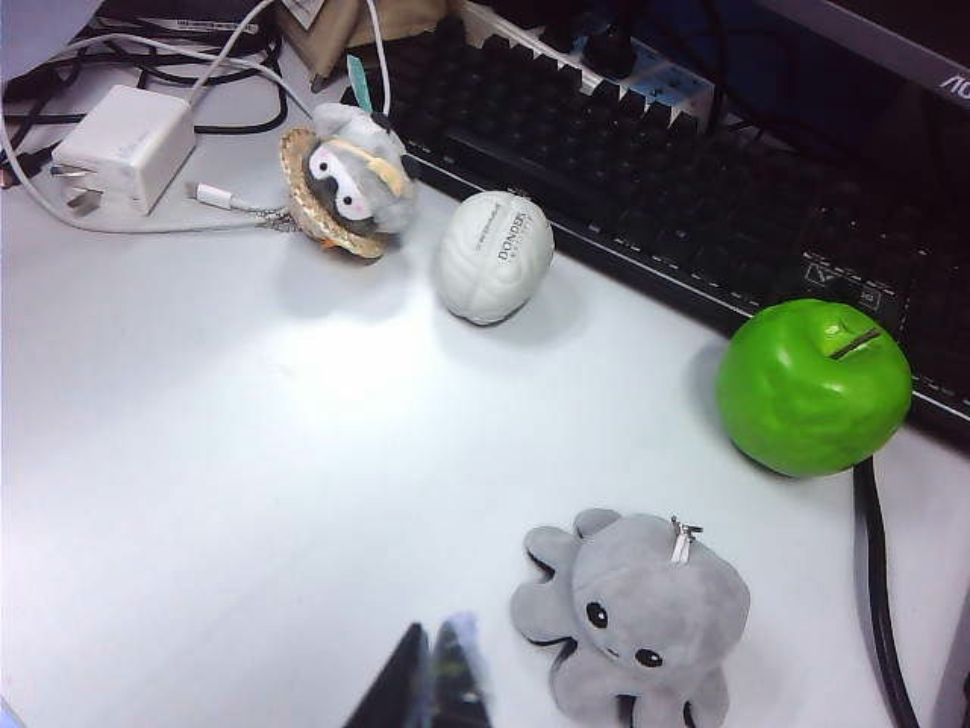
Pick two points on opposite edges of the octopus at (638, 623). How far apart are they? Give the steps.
True span ≈ 8.2 cm
Endpoints: (514, 597), (735, 644)
Apparent span = √((735 - 514)² + (644 - 597)²) = 226 px
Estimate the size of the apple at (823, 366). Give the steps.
True span ≈ 8.3 cm
Endpoints: (772, 469), (853, 308)
Apparent span = √((853 - 772)² + (469 - 308)²) = 180 px
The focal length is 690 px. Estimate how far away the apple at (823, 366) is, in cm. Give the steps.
Depth = focal length · true span / apparent span = 690 · 8.3 / 180 = 31.8 cm
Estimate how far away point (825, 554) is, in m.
0.315
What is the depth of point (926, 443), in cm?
37.2
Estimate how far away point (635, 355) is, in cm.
37.3
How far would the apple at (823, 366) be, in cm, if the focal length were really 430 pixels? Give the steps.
Depth = focal length · true span / apparent span = 430 · 8.3 / 180 = 19.8 cm
